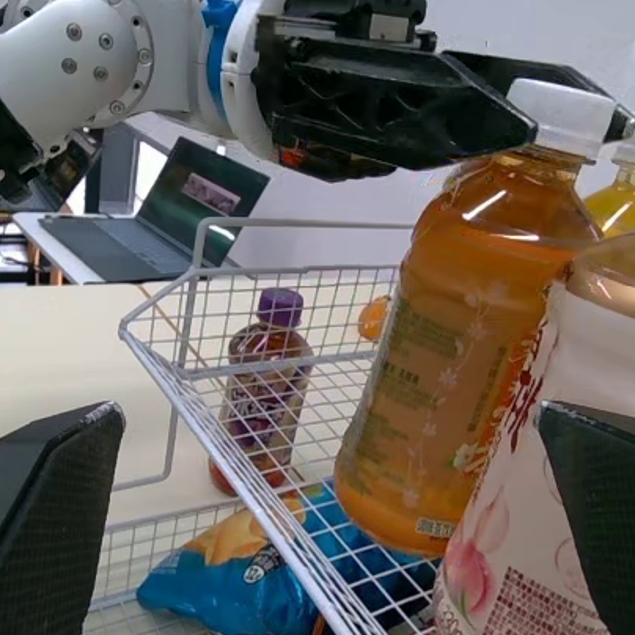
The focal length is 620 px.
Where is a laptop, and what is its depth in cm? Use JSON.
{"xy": [146, 247], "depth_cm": 131.7}
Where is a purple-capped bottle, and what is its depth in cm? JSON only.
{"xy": [264, 396], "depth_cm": 41.0}
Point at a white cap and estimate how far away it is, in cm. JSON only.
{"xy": [572, 117], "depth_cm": 17.6}
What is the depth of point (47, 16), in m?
0.23
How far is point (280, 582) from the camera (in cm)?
27.0
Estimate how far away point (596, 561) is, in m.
0.09
